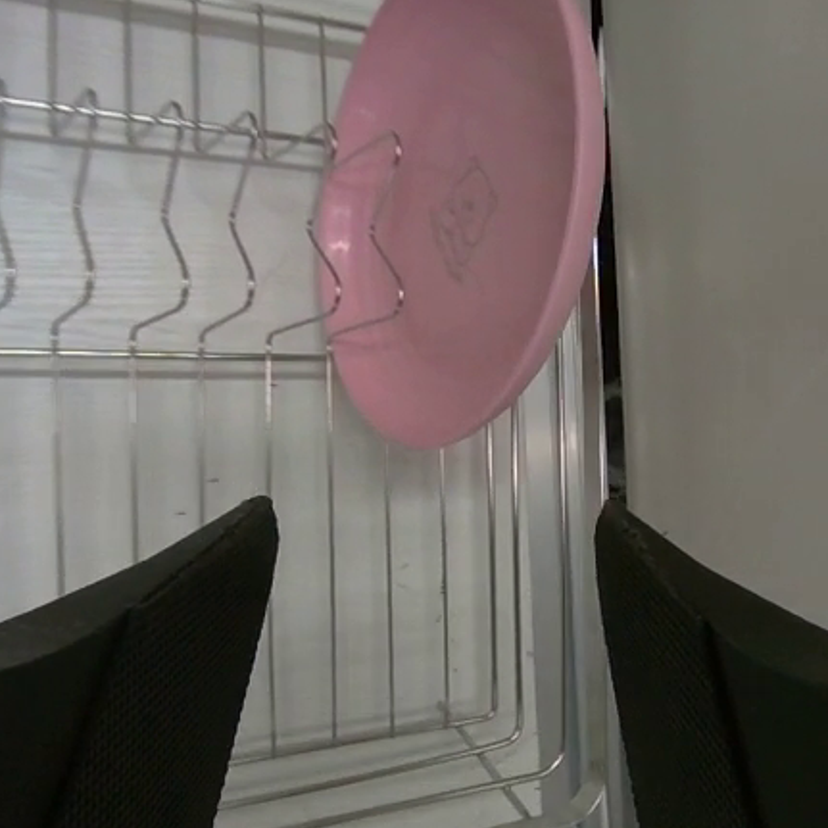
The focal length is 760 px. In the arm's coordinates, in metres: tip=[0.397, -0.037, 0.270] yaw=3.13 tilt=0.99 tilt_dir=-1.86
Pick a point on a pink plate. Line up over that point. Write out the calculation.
Pink plate: pixel (465, 193)
Where the gripper would land: (263, 487)
Gap right in the picture ≈ 0.064 m
Gap up in the picture ≈ 0.123 m
Picture right, in the arm's axes = (cos(yaw), sin(yaw)) = (cos(3.13), sin(3.13)) = (-1.000, 0.012)
Picture up, in the arm's axes = (-sin(yaw), cos(yaw)) = (-0.012, -1.000)
Move = gap right × picture right + gap up × picture up = 0.064 × (-1.000, 0.012) + 0.123 × (-0.012, -1.000) = (-0.065, -0.122) m
Target = tip + move = (0.397, -0.037) + (-0.065, -0.122) = (0.332, -0.159) m
Distance to move = √((-0.065)² + (-0.122)²) = 0.138 m
Lined up before the move (within 0.02 m)? 0.138 ≥ 0.02, so no
